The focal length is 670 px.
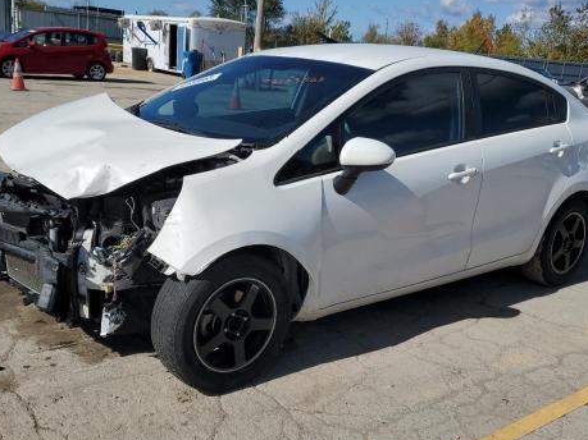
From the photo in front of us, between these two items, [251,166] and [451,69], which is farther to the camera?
[451,69]

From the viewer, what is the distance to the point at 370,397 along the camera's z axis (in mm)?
3476

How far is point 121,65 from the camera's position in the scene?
1335 inches

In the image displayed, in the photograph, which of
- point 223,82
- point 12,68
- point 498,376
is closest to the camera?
point 498,376

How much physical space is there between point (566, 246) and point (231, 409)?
320 cm

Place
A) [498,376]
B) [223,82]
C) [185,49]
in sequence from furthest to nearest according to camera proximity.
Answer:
[185,49] → [223,82] → [498,376]

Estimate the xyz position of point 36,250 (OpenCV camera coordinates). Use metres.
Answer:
(-1.30, 0.15, 3.41)

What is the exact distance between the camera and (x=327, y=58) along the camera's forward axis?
423 centimetres

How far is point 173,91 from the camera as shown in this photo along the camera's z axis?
4.70m

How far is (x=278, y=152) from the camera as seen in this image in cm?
341

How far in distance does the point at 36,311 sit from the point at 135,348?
0.80 meters

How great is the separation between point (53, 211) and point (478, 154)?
8.32ft

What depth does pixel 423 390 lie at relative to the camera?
358 cm

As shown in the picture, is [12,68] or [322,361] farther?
[12,68]

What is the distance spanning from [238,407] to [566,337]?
2362 millimetres

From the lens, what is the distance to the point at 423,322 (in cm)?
444

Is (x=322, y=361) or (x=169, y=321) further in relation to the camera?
(x=322, y=361)

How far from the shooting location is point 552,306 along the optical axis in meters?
4.94

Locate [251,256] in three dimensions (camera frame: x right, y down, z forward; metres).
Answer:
(-0.21, 0.18, 3.29)

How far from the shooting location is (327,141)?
11.7 feet

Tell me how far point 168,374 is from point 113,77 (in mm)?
23968

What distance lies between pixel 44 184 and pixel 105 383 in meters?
1.04

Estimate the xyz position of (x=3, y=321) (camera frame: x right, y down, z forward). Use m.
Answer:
(-1.72, 0.60, 3.97)
